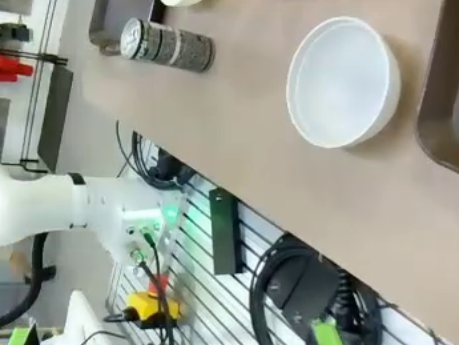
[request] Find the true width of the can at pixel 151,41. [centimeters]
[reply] The width across the can at pixel 151,41 works out to 4.9 cm.
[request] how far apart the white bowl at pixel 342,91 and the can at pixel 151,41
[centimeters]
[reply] Going straight from the white bowl at pixel 342,91 to the can at pixel 151,41 covers 25.7 cm.
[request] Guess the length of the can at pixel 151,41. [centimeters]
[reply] The actual length of the can at pixel 151,41 is close to 12.5 cm.
